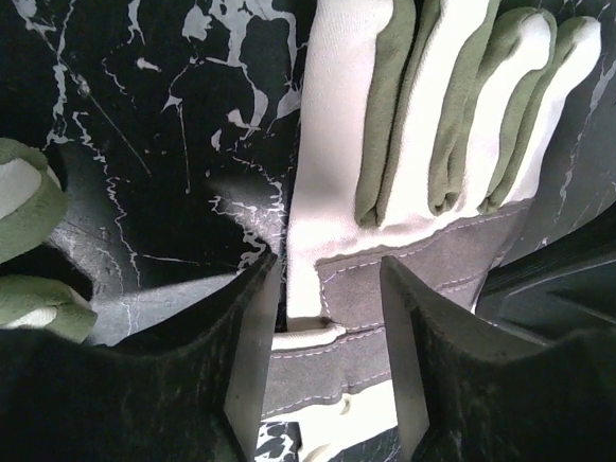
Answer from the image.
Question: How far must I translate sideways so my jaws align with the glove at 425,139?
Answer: Right: 3.3 centimeters

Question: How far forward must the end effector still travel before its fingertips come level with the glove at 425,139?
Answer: Around 3.1 centimeters

